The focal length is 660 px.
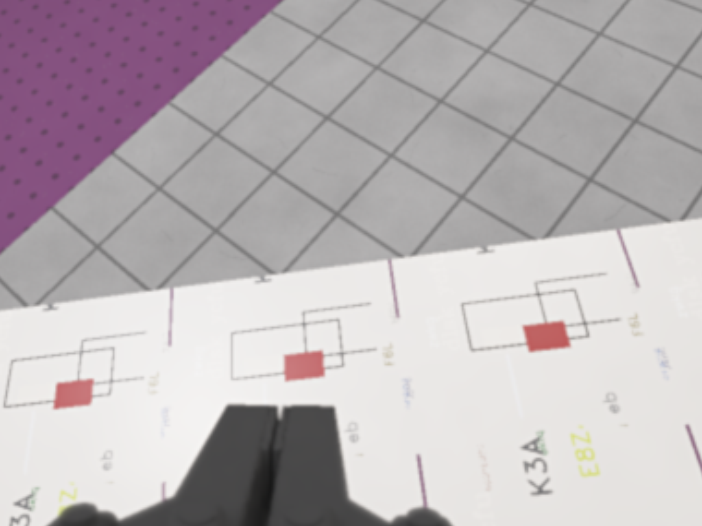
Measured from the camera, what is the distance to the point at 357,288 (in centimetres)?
25.1

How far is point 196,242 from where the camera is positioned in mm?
267

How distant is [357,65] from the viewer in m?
0.302

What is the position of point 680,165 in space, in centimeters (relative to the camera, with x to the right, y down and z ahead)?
(12.9, -3.9, 26.2)

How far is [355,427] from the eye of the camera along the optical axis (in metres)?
0.228

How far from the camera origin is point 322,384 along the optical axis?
236mm

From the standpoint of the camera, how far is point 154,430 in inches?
9.20

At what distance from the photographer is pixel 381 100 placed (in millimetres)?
292

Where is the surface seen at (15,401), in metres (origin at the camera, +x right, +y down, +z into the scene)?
(-0.125, 0.052, 0.244)

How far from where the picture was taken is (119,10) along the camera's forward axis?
155.2 cm

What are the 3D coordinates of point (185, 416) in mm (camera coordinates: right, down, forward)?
(-59, 54, 235)

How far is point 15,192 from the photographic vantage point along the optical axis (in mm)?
1329
